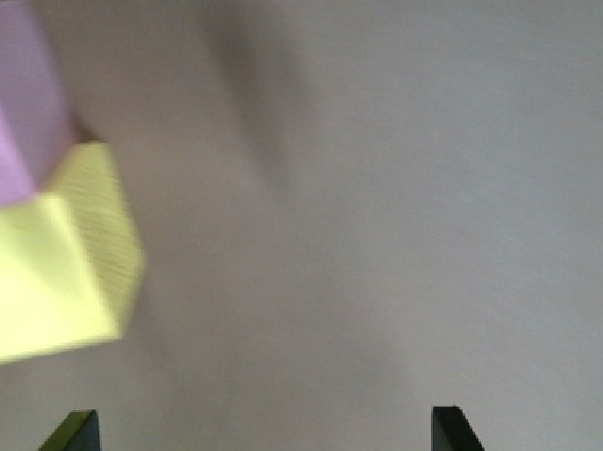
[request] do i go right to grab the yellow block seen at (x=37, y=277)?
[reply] No
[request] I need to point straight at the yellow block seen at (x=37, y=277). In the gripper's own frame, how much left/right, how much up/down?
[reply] Left 8.4 cm, up 3.1 cm
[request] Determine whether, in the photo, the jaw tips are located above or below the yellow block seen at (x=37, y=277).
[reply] Below
